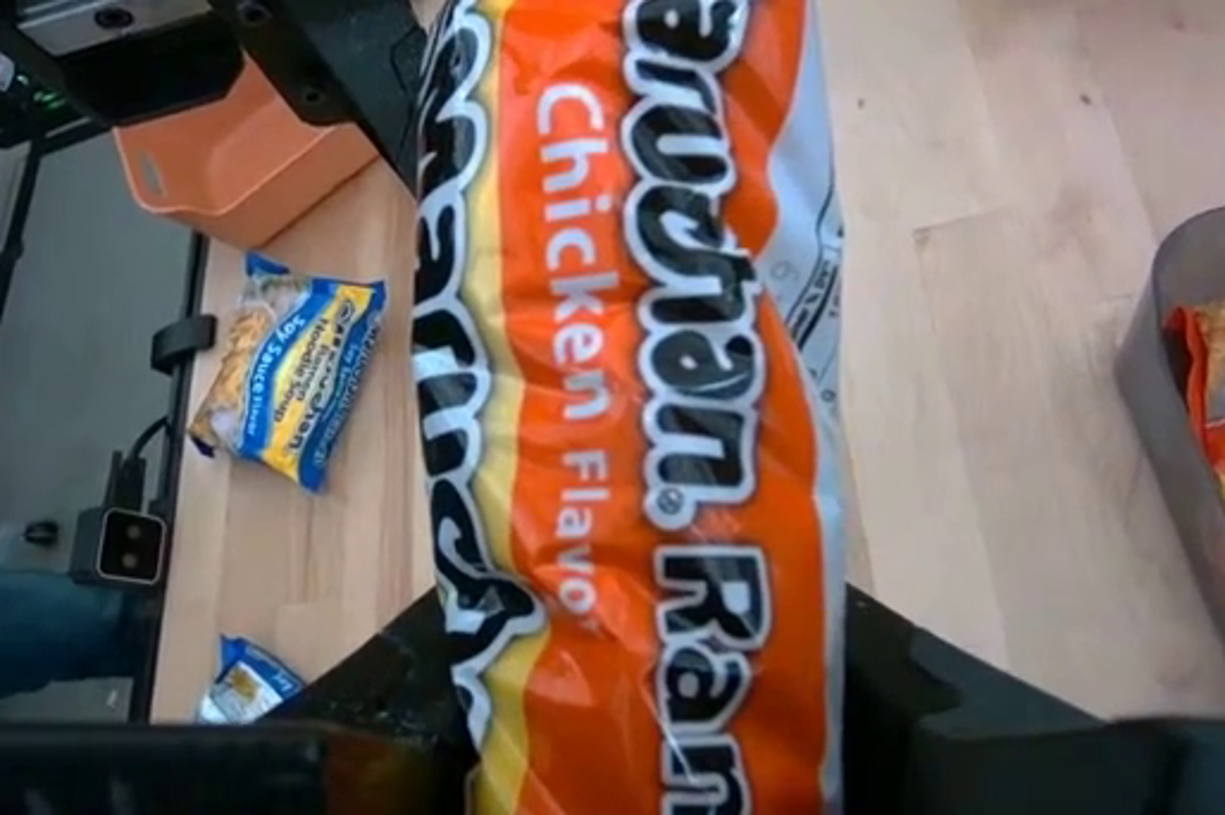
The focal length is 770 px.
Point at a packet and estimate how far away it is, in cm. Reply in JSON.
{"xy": [275, 408], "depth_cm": 46.6}
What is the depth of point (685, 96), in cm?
6.2
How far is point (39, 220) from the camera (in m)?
2.236
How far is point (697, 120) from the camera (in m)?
0.062
